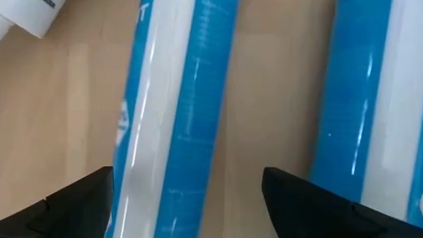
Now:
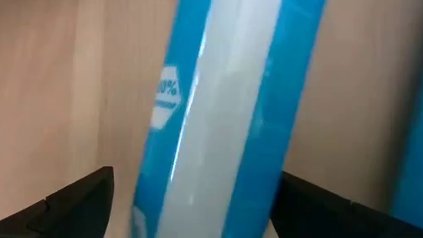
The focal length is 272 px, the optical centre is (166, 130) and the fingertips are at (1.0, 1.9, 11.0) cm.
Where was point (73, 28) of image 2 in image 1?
[65, 72]
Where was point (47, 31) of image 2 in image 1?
[47, 76]
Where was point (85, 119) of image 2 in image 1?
[77, 140]
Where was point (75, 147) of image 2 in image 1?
[69, 162]
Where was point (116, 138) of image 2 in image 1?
[98, 153]
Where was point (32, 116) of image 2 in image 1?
[37, 141]
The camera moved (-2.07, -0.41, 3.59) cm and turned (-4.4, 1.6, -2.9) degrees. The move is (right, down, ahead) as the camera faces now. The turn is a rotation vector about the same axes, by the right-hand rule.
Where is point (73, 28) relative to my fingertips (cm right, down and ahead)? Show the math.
Same point in image 1: (65, 72)
Lens distortion: small
With the camera's turn undone = (65, 72) rotated by (4.4, -1.6, 2.9) degrees = (58, 44)
Shift in y = 44 − 28 = 16 px
Pixels from centre = 44 − 130 = -86 px
Depth = (focal length × move down − pixels from centre × move ahead) / shift = (272 × (-0.41) − (-86) × 3.59) / 16 = (-111.52 − (-308.74)) / 16 = 197.22 / 16 = 12.3 cm
Right of the camera = (x − centre x) × depth / focal length = (73 − 166) × 12.3 / 272 = -4.2 cm
Down from the camera = (y − centre y) × depth / focal length = (28 − 130) × 12.3 / 272 = -4.6 cm
From the fingertips = (right, down, depth) − fingertips = (-4.2, -4.6, 12.3) − (1.0, 1.9, 11.0) = (-5.2, -6.5, 1.3) cm
Is that point where the fingertips would close? no
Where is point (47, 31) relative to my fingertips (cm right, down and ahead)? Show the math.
Same point in image 1: (47, 76)
Lens distortion: small
With the camera's turn undone = (47, 76) rotated by (4.4, -1.6, 2.9) degrees = (39, 47)
Shift in y = 47 − 31 = 16 px
Pixels from centre = 47 − 130 = -83 px
Depth = (focal length × move down − pixels from centre × move ahead) / shift = (272 × (-0.41) − (-83) × 3.59) / 16 = (-111.52 − (-297.97)) / 16 = 186.45 / 16 = 11.7 cm
Right of the camera = (x − centre x) × depth / focal length = (47 − 166) × 11.7 / 272 = -5.1 cm
Down from the camera = (y − centre y) × depth / focal length = (31 − 130) × 11.7 / 272 = -4.3 cm
From the fingertips = (right, down, depth) − fingertips = (-5.1, -4.3, 11.7) − (1.0, 1.9, 11.0) = (-6.1, -6.2, 0.7) cm
Is that point where the fingertips would close? no
